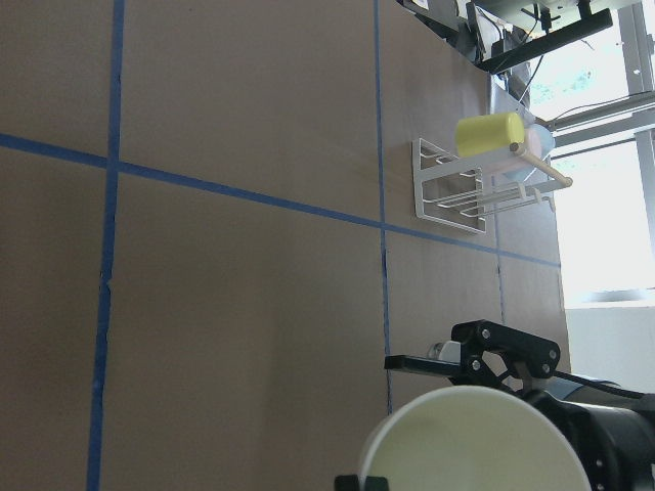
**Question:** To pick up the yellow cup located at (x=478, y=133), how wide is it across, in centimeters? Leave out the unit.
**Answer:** 5.4

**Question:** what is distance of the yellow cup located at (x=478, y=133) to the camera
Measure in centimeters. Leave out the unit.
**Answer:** 71.8

